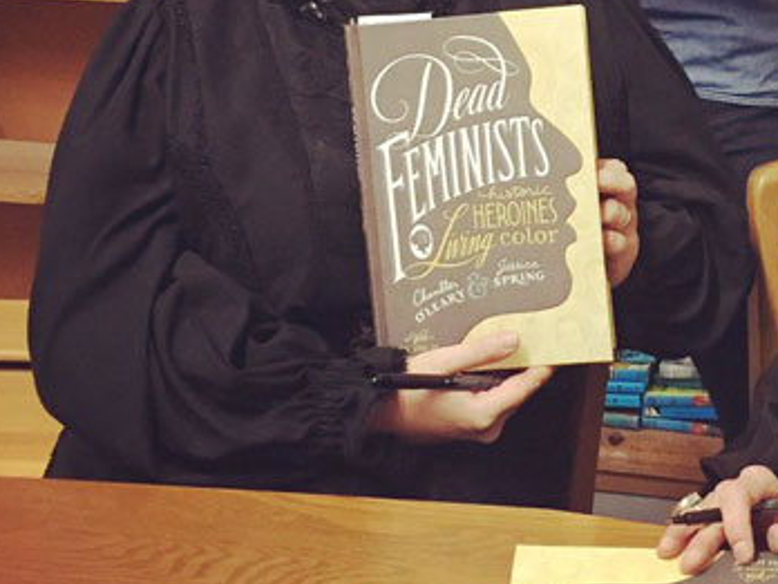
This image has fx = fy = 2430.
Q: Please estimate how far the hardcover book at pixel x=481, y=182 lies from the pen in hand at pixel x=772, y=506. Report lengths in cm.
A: It comes to 31 cm.
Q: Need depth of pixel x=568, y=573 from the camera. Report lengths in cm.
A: Its depth is about 152 cm.
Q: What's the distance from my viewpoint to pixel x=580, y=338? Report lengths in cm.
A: Around 169 cm.
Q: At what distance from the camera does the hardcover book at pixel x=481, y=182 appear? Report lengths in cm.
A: Looks like 169 cm.
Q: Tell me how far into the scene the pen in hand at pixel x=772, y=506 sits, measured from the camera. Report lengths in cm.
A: Looks like 157 cm.
